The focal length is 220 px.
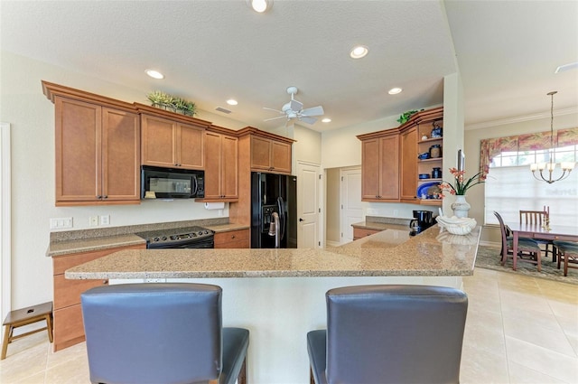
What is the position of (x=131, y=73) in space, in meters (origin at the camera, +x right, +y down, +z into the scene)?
(-1.86, -1.40, 2.57)

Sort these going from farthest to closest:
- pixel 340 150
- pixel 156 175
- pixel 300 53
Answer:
pixel 340 150 > pixel 156 175 > pixel 300 53

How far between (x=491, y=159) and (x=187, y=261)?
6902mm

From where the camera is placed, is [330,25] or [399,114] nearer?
[330,25]

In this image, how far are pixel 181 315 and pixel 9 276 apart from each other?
9.13 ft

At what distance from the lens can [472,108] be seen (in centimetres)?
436

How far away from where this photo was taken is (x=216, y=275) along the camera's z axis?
0.99 metres

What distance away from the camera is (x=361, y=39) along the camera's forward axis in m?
2.00

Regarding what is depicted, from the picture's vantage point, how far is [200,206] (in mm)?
3607

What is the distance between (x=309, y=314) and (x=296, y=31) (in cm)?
224

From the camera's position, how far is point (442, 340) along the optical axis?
2.44ft

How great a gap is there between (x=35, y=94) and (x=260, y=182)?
8.87ft

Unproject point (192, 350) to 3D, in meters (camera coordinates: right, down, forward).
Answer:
(-0.35, 0.57, 0.78)

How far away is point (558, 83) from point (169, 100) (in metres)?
5.68

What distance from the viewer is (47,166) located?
2354 mm

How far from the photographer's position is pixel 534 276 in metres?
3.55

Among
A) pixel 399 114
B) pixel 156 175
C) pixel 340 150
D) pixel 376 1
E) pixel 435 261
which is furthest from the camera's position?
pixel 340 150

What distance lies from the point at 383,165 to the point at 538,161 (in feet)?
12.9

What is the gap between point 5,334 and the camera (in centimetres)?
189

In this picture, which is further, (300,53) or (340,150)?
(340,150)

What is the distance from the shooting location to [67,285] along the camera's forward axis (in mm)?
2041

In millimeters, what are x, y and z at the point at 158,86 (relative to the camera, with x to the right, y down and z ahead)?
(-1737, -1406, 2891)

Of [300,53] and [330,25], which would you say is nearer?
[330,25]
